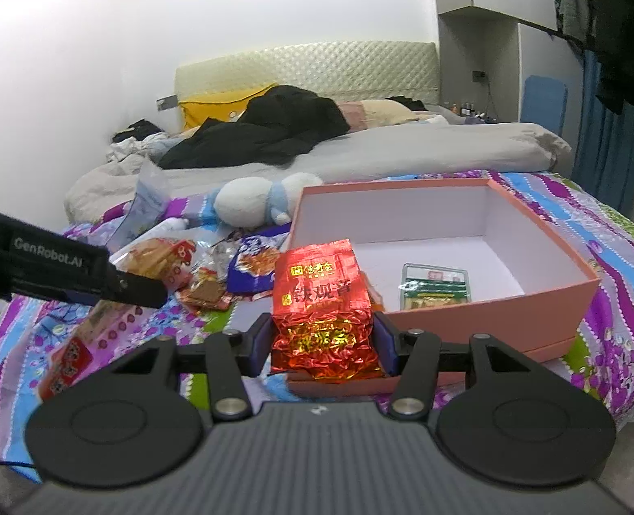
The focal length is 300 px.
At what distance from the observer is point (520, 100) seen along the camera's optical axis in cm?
143.8

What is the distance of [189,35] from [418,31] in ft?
5.32

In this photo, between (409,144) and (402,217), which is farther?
(409,144)

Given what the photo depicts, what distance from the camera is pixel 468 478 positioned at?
35 mm

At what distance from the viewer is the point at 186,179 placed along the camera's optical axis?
2.620ft

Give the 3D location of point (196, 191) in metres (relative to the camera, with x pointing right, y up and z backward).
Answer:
(-0.312, 0.169, -0.729)

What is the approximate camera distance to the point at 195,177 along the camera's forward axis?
2.642 ft

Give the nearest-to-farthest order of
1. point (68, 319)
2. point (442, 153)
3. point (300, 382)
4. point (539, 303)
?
point (539, 303), point (300, 382), point (68, 319), point (442, 153)

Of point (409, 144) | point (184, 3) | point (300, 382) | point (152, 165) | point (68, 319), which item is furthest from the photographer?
point (184, 3)

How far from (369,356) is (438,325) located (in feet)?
0.44

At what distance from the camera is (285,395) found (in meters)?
0.29

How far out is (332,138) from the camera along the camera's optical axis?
101.7 cm

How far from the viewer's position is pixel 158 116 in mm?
1843

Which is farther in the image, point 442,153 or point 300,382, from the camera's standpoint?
point 442,153

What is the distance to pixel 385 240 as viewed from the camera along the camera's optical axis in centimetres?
53.8

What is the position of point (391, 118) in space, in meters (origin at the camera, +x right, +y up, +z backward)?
(0.323, 0.597, -1.183)

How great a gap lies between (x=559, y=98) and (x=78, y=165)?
2796 millimetres

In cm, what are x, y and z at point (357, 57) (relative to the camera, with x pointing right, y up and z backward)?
(26.7, 130.9, -166.4)

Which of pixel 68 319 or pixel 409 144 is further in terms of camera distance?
pixel 409 144

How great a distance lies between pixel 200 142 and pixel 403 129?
27.05 inches

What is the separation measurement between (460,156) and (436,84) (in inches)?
57.80

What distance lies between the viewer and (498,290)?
0.40m

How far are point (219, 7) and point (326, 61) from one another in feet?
2.89
